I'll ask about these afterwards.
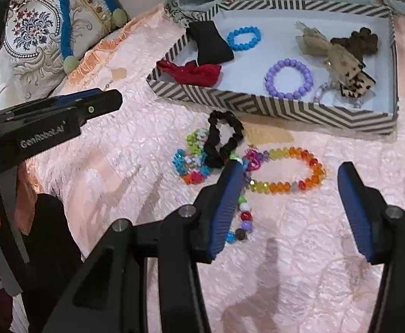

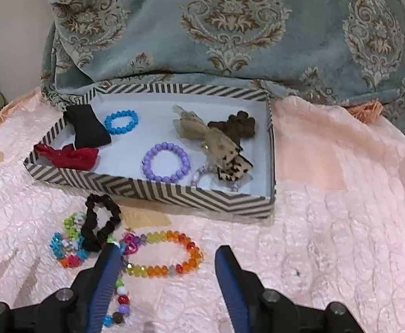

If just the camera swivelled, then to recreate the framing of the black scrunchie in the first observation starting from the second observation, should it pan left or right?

left

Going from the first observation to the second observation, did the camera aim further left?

no

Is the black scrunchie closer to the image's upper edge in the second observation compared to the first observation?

no

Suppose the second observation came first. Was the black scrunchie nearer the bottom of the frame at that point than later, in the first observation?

yes

